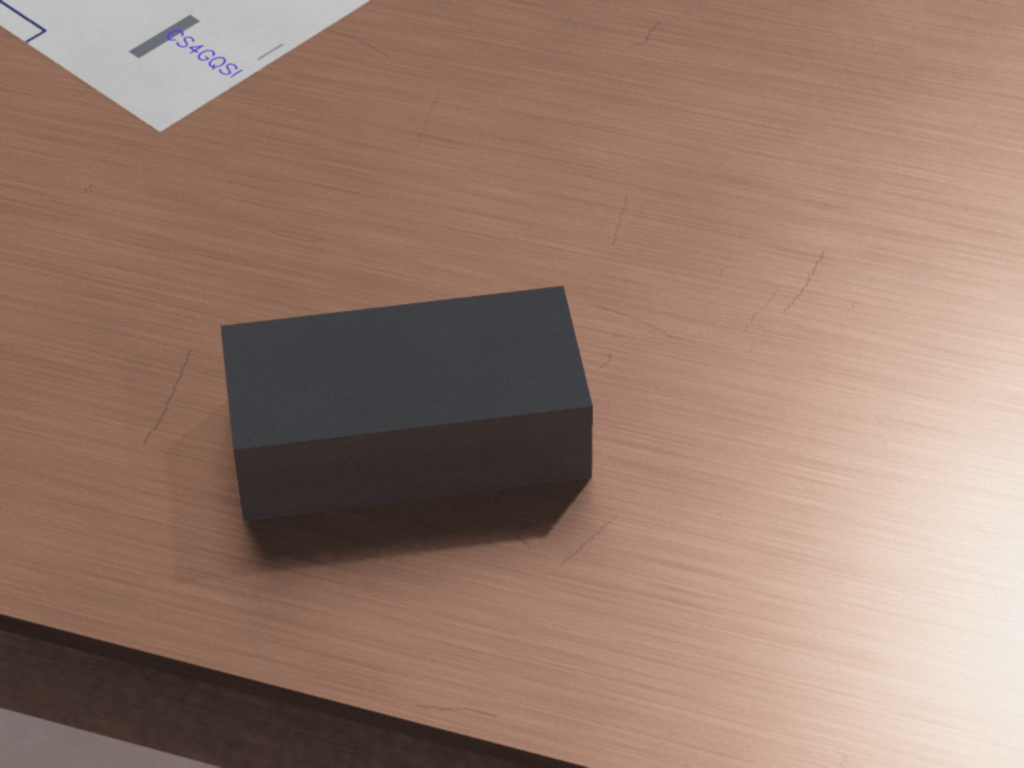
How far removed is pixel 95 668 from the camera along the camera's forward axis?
465 mm

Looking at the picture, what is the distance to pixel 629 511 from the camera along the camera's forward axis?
1.580 ft

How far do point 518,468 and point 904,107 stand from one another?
143 mm

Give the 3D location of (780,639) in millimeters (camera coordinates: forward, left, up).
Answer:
(459, -49, -47)

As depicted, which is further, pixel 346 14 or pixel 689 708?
pixel 346 14

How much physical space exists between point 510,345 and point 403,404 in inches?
1.00

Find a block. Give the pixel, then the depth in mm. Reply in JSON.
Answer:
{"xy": [406, 402], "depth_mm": 475}

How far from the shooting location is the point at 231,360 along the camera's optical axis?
48.3 cm

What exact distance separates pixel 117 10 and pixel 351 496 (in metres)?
0.17

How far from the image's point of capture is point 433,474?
0.48 metres

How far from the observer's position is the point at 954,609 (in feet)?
1.52

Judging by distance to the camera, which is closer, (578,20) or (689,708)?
(689,708)

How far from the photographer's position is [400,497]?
1.586ft

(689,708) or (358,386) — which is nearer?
(689,708)

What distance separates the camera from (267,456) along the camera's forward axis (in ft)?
1.54

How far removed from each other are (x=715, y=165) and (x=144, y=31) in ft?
0.46

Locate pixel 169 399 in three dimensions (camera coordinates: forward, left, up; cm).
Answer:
(50.4, 6.9, -0.3)

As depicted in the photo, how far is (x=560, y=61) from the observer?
0.58 meters
